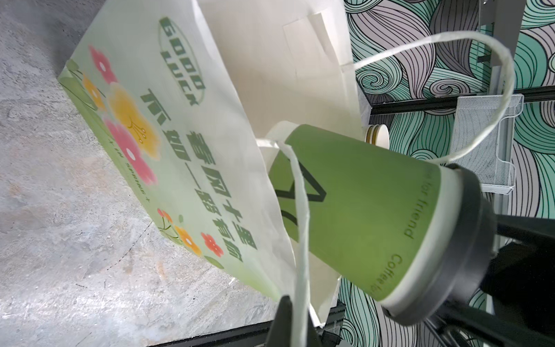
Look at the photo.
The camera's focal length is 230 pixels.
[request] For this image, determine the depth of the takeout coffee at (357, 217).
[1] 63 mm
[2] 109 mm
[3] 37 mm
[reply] 2
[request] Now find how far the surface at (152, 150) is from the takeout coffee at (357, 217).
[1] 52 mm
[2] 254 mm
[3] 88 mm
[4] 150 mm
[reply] 4
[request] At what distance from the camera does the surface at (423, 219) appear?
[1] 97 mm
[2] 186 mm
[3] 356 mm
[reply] 1
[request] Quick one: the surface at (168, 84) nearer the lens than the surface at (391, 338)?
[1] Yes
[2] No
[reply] 1
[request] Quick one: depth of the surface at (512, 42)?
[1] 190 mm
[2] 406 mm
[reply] 2
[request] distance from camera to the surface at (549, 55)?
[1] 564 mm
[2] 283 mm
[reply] 1
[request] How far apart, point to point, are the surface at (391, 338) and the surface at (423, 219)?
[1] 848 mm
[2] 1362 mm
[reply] 1
